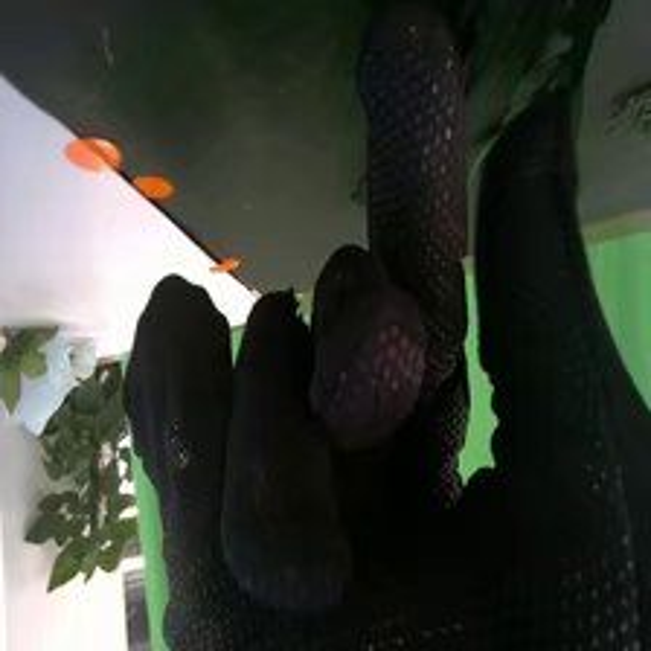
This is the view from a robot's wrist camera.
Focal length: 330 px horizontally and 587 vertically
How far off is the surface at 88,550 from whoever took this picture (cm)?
253.4 cm
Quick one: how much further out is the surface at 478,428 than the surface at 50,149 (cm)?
104.6 cm
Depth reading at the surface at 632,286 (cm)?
109.5 cm
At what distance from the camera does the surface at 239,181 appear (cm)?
12.6 cm
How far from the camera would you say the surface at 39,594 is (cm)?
239.6 cm
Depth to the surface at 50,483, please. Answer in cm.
249.4 cm
